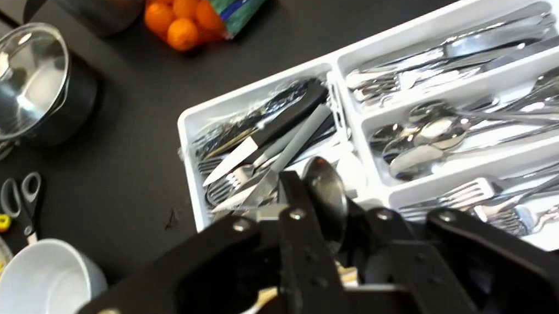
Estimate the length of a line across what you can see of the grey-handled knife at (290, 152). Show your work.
Real size ~ 16.1 cm
Opposite edges: (248, 208), (327, 106)
Size in pixels = sqrt((327 - 248)**2 + (208 - 106)**2) = 129 px
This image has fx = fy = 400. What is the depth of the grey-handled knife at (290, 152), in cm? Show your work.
Distance = focal length * real size / size in pixels = 400 * 16.1 / 129 = 49.9 cm
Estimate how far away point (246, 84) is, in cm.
59.6
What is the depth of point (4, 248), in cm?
61.8
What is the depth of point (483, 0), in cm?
46.8
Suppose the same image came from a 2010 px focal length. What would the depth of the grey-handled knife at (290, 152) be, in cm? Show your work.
Distance = focal length * real size / size in pixels = 2010 * 16.1 / 129 = 250.9 cm
